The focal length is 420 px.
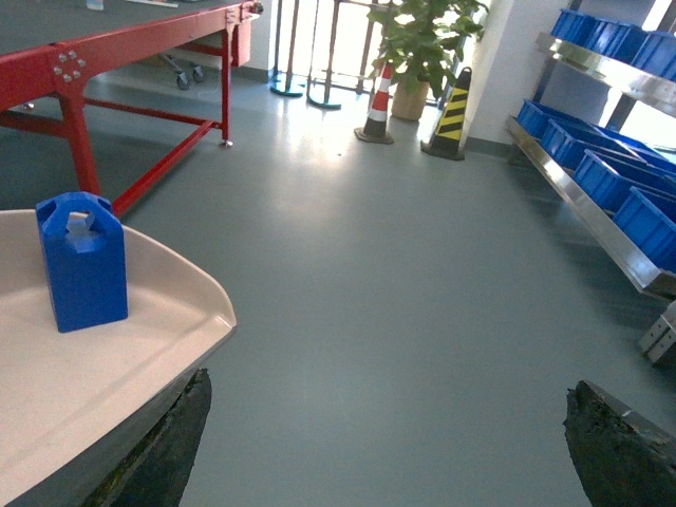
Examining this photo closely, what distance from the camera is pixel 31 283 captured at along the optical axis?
32.2cm

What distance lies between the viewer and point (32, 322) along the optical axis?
299mm

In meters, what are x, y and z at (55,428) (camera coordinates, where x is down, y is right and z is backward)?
(0.091, -0.156, -0.228)

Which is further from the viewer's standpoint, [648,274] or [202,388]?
[648,274]

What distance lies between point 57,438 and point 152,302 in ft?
0.424

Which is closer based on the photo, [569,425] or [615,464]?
[615,464]

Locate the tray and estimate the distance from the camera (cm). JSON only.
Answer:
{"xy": [127, 359], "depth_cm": 28.3}

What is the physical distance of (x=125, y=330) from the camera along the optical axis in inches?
11.99

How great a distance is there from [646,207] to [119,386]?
2.054 meters

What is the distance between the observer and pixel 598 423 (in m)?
0.085

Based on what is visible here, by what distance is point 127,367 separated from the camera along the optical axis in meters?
0.277

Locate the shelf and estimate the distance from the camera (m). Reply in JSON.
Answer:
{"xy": [602, 223], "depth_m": 1.926}

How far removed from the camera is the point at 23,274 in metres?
0.317

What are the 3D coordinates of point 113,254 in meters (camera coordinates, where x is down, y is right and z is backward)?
(-0.005, -0.157, -0.286)

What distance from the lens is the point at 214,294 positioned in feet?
1.101

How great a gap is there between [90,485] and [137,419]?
0.55 inches

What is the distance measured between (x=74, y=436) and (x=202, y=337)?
0.328 feet

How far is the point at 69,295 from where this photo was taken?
28.2 cm

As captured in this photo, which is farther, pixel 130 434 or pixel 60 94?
pixel 60 94
